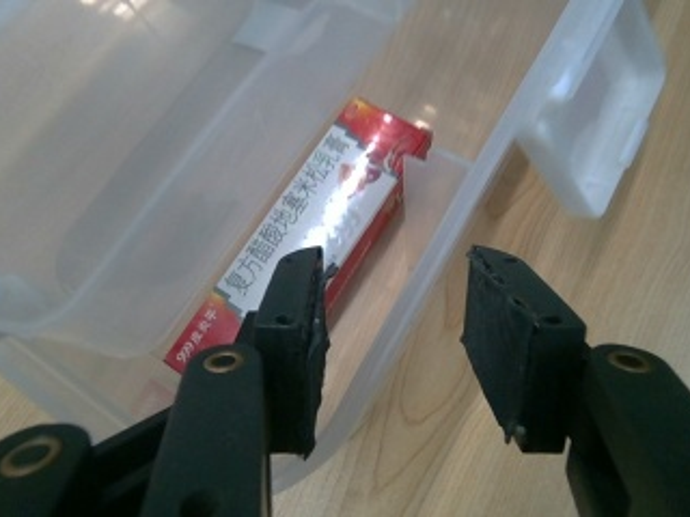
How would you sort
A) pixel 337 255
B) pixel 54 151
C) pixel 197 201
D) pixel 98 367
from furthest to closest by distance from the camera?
pixel 54 151 → pixel 197 201 → pixel 98 367 → pixel 337 255

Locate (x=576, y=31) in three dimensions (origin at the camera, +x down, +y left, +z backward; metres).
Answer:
(-0.068, -0.069, -0.139)

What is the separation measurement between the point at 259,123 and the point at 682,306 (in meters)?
0.217

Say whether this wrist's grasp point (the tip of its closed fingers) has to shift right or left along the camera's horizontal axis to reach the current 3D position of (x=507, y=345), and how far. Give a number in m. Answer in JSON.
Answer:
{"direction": "right", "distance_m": 0.019}

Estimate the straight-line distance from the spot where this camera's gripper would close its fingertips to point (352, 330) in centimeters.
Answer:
9.7

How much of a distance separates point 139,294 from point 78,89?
0.141 metres

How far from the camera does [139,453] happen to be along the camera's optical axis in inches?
2.63

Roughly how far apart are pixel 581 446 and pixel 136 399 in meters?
0.190

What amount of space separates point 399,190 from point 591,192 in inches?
3.04

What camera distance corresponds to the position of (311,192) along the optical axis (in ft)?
0.650

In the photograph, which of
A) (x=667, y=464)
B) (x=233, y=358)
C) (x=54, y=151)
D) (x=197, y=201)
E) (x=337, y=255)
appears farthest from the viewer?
(x=54, y=151)

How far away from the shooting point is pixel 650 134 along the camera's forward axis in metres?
0.224

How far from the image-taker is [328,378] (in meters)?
0.201

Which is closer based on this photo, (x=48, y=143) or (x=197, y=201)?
(x=197, y=201)

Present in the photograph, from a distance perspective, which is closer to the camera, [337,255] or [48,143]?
[337,255]

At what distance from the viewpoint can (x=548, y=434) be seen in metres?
0.078

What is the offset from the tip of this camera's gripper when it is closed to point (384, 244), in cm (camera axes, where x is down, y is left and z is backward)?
(-1.4, -0.8, -10.5)

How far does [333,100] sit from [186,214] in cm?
9.7

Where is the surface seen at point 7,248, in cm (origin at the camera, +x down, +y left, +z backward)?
(-0.5, 17.5, -24.1)

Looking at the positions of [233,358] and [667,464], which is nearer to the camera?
[667,464]

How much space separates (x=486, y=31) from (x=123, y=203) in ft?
0.709

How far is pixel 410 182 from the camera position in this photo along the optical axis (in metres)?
0.229

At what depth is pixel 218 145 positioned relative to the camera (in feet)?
0.817

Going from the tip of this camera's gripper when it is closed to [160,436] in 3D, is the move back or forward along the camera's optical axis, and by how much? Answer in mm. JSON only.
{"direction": "back", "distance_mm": 45}

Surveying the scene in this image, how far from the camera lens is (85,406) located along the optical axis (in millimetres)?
209

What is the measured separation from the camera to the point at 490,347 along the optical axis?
90 mm

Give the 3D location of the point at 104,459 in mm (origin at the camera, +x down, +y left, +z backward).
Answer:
(28, 33, -64)
